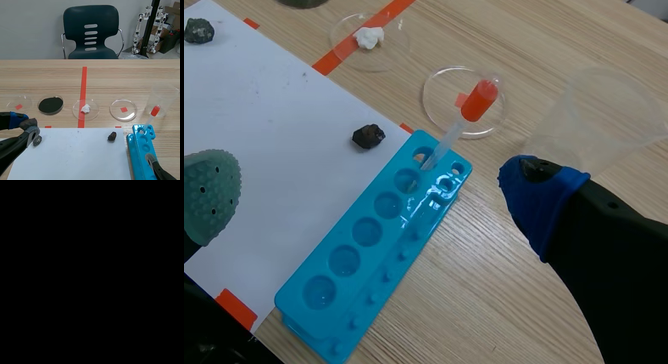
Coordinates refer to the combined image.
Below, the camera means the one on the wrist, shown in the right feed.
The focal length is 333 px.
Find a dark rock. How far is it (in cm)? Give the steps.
Position in the image: (369, 134)
Opposite edges: (359, 145), (378, 126)
Size in pixels = √((378 - 359)² + (145 - 126)²) = 27 px
Real size ≈ 2.5 cm
Depth = focal length · real size / size in pixels = 333 · 2.5 / 27 = 30.8 cm
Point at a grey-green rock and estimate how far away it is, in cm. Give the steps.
Position in the image: (198, 31)
Opposite edges: (198, 18), (198, 43)
Size in pixels = 43 - 18 = 25 px
Real size ≈ 2.5 cm
Depth = focal length · real size / size in pixels = 333 · 2.5 / 25 = 33.3 cm
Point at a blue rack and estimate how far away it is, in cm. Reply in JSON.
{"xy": [381, 253], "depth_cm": 20.3}
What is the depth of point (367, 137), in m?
0.301
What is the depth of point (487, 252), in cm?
28.5
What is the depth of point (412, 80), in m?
0.361
